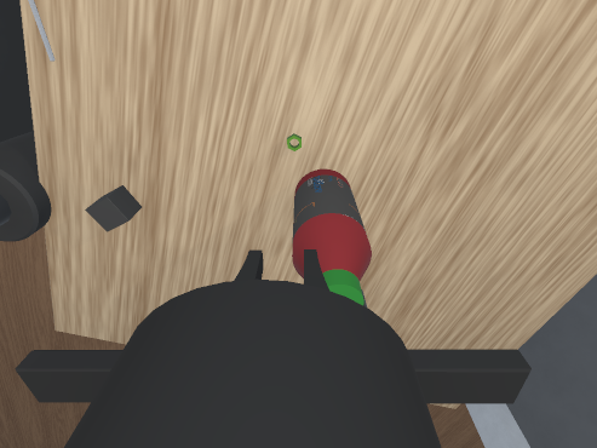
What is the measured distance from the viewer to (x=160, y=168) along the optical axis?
0.942 ft

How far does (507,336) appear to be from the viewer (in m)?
0.410

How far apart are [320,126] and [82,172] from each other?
231 millimetres

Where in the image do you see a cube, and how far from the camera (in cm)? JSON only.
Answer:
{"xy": [114, 208], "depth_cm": 27.9}

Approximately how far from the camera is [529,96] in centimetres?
24.9

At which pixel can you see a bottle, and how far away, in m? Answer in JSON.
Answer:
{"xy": [331, 231], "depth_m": 0.199}

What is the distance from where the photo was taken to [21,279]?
1.269 m

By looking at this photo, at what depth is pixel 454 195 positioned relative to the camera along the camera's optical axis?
30.0 cm

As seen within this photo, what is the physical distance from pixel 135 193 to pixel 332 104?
21.0cm

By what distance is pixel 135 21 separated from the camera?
0.223m

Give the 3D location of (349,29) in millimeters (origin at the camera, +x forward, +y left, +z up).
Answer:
(225, -39, 150)

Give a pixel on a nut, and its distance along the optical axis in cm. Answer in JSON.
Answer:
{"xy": [294, 147], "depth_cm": 27.1}

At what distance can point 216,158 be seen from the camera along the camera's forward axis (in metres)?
0.281

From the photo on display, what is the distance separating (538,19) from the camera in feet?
0.722

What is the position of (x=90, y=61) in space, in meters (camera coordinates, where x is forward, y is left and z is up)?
(0.238, 0.167, 0.132)
